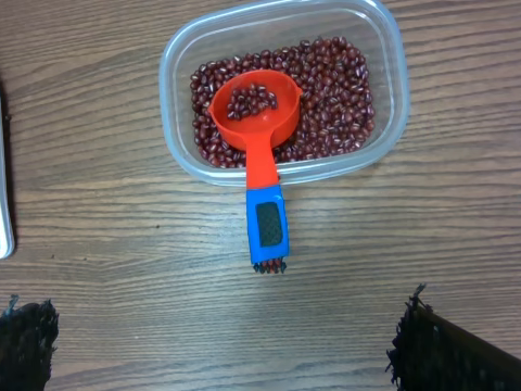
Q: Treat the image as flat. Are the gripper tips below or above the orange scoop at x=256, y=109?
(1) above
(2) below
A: (2)
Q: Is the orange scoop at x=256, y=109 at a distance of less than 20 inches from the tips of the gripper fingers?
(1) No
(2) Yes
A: (2)
